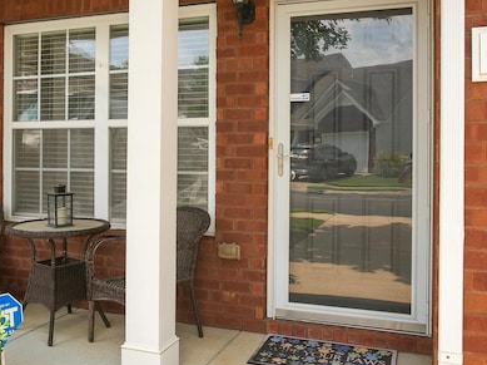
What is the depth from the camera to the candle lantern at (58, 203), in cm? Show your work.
Edges: (59, 184), (59, 227)
Real span across the line of sight ≈ 32.0 cm
Span in the image = 227 - 184 = 43 px
Focal length ≈ 540 px
Depth = focal length · real span / span in the image = 540 · 32.0 / 43 = 401.9 cm
